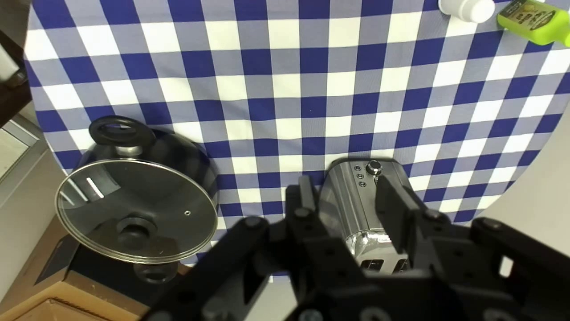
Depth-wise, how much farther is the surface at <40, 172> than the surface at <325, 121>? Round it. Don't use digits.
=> thirty-four inches
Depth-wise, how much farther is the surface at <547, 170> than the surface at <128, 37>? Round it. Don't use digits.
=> ten inches
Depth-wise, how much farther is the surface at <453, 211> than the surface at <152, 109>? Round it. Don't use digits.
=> eight inches
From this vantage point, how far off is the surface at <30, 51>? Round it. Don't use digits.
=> nineteen inches
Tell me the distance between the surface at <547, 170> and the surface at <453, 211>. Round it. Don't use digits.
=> nine inches
